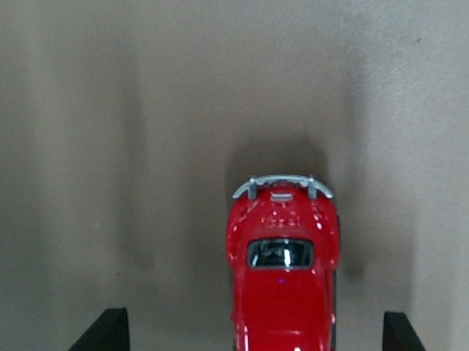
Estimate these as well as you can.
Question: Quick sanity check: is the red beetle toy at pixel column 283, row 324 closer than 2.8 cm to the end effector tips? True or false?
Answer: true

